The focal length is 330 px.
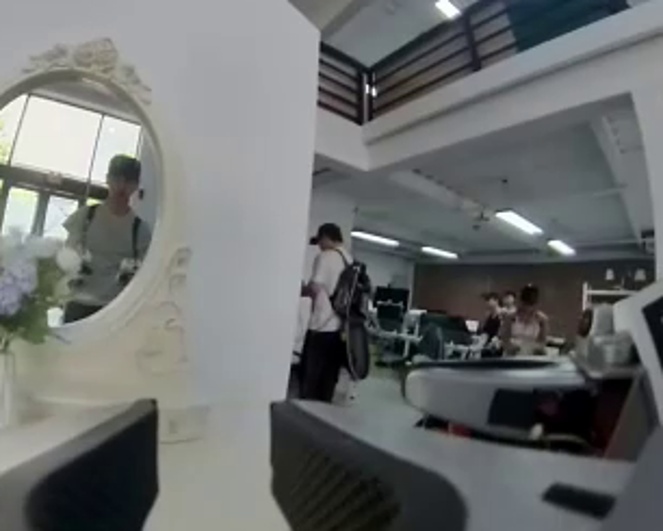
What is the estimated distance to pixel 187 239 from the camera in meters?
0.703

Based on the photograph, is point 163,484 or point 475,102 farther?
point 475,102

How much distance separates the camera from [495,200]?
4810mm

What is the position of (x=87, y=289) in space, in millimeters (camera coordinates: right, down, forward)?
(-502, 61, 559)

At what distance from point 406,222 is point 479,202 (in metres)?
1.453

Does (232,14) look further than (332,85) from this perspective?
No

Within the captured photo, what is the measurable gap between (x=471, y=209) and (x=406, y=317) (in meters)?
2.447

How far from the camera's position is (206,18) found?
739mm

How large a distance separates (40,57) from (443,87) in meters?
2.961

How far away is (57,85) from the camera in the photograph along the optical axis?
47.4 centimetres

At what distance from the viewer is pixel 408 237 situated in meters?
6.361

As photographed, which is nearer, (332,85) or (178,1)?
(178,1)

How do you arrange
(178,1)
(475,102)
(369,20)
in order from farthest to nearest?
(369,20) → (475,102) → (178,1)

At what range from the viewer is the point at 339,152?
326.4 cm

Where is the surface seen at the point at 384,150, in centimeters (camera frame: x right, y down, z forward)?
(57.4, -114.6, 333.1)

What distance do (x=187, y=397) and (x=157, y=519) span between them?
1.030ft

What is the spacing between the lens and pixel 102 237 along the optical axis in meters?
0.580

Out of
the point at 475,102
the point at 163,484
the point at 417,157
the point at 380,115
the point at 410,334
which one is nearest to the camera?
the point at 163,484

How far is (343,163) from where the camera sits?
3356 mm

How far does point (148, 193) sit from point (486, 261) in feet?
21.768

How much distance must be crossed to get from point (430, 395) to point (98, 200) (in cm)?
70.7

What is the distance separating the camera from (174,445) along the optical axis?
55.9 centimetres

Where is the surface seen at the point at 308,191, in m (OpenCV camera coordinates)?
(-0.064, -0.225, 1.000)
